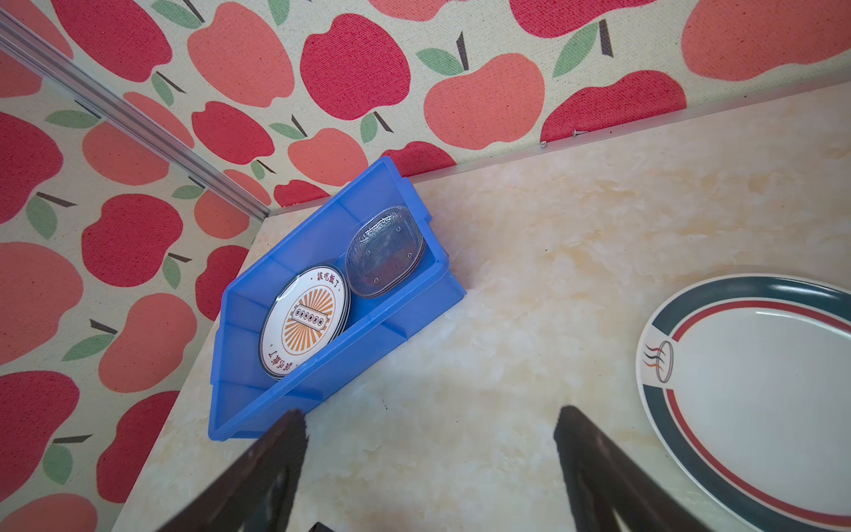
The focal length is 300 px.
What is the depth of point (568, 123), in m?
0.455
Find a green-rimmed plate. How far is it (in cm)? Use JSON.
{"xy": [743, 357], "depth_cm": 24.6}
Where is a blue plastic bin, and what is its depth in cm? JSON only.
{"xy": [421, 300], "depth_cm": 35.8}
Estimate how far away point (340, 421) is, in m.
0.401
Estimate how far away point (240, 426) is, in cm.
35.7
